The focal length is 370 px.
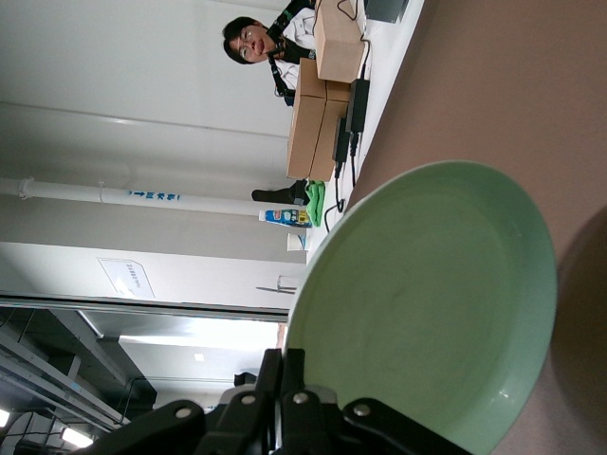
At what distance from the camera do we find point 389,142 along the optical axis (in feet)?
1.900

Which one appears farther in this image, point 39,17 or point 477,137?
point 39,17

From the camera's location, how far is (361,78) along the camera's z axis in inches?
29.73

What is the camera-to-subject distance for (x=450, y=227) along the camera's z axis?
181 mm

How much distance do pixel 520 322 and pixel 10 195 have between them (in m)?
3.587

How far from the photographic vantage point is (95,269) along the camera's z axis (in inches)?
111.81

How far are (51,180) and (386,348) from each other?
345.0 cm

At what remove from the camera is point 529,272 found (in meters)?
0.195

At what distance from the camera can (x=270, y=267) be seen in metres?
2.776

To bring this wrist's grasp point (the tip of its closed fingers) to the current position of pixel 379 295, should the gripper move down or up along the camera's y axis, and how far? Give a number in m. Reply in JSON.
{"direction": "up", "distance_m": 0.031}

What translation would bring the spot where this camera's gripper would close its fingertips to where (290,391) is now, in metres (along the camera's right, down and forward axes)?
(0.005, -0.008, -0.040)

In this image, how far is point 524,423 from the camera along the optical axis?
0.802 feet

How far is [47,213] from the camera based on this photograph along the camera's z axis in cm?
279.5

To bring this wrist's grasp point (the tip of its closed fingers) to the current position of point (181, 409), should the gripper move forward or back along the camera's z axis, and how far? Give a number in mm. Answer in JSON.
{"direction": "back", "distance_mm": 55}

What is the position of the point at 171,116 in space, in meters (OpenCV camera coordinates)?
(-0.935, -0.799, 2.530)

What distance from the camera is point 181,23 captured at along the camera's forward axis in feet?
6.979

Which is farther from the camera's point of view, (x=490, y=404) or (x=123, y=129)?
(x=123, y=129)

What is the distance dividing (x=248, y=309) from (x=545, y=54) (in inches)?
46.25

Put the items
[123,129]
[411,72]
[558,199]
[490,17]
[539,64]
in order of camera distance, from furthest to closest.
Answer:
[123,129]
[411,72]
[490,17]
[539,64]
[558,199]

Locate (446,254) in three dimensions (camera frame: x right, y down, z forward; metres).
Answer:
(0.071, 0.012, 0.185)

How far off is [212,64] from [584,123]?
240.6 centimetres

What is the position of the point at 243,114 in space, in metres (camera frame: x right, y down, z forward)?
(-0.432, -0.804, 2.511)

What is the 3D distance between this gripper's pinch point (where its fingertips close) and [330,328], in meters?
0.029

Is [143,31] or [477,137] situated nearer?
[477,137]

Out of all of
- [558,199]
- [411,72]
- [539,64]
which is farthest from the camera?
[411,72]

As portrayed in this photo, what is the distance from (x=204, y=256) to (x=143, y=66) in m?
1.324

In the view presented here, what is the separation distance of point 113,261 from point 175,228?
1.740 feet
